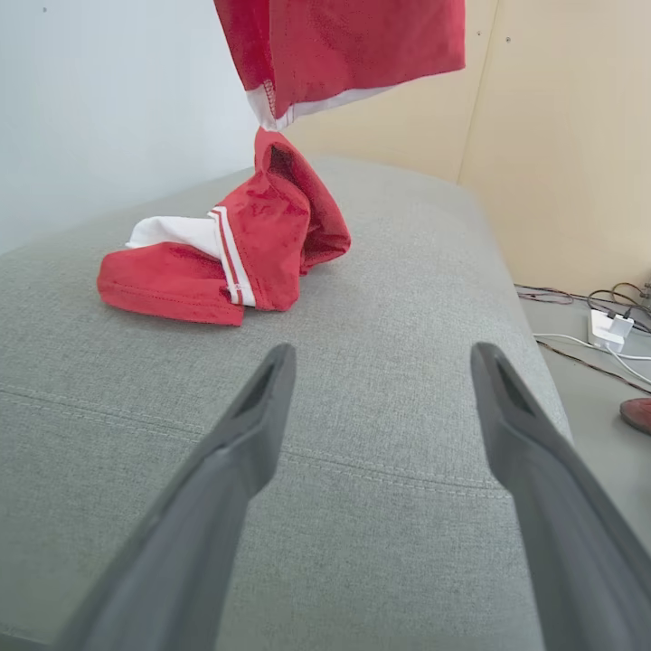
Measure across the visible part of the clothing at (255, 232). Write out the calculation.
Physical size ≈ 15.5 cm
Endpoints: (150, 314), (321, 182)
Size in pixels = √((321 − 150)² + (314 − 182)²) = 216 px
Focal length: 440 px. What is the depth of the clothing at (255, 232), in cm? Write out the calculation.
Distance from the camera = focal length × physical size ÷ size in pixels = 440 × 15.5 ÷ 216 = 31.6 cm
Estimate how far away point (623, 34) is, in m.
1.097
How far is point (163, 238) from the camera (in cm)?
34.1
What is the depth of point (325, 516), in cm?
25.8
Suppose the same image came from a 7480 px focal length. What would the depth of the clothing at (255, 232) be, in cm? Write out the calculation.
Distance from the camera = focal length × physical size ÷ size in pixels = 7480 × 15.5 ÷ 216 = 536.8 cm
